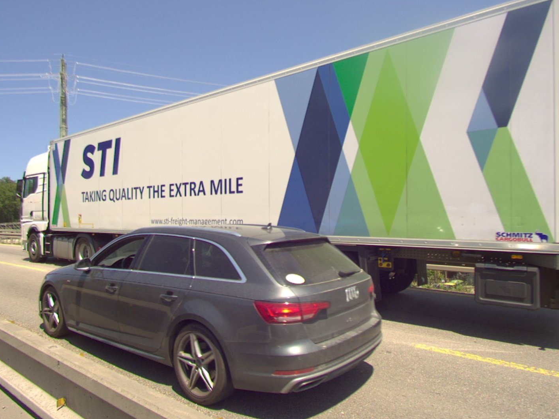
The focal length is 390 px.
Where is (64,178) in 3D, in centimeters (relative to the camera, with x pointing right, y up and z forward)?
(-680, 96, 1209)

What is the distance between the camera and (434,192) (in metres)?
5.22

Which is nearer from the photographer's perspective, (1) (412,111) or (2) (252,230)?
(2) (252,230)

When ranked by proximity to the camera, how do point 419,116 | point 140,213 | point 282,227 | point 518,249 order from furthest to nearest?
point 140,213 > point 419,116 > point 518,249 > point 282,227

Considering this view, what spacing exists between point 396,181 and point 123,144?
707 cm

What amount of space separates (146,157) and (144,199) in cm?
96

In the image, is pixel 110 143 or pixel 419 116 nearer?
pixel 419 116

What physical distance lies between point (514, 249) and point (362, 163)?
2.19 meters

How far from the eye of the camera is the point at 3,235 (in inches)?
974

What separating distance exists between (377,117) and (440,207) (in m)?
1.49

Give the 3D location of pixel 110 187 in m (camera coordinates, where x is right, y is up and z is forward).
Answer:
(-4.44, 0.56, 10.10)

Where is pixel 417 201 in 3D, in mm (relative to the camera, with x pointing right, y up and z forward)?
(1834, 105, 5363)

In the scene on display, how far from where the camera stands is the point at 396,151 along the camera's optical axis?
18.1 ft

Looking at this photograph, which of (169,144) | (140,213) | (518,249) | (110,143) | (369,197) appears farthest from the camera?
(110,143)

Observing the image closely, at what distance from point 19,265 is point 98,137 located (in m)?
6.43

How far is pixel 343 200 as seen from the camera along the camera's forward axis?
599 centimetres

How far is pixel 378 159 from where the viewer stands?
5.66 meters

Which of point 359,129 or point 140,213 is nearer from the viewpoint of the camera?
point 359,129

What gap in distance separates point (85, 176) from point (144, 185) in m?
3.00

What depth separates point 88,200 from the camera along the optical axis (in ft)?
35.6

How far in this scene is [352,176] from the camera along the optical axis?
591 centimetres

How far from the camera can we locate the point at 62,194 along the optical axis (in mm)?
12023

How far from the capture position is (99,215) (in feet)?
34.4
